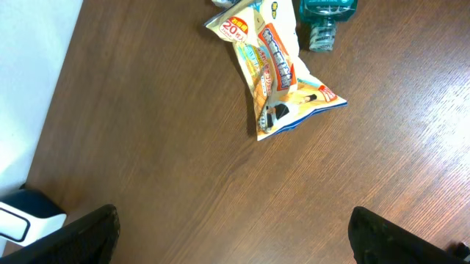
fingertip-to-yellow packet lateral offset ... 1.1 in right
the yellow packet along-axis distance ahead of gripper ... 10.3 in
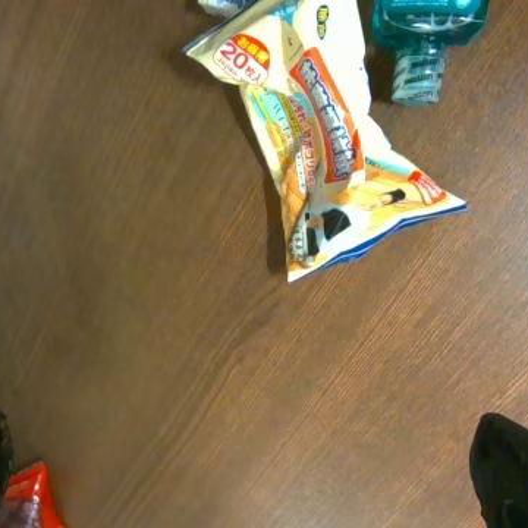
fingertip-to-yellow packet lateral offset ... 1.1 in right
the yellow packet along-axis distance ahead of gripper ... 10.4 in
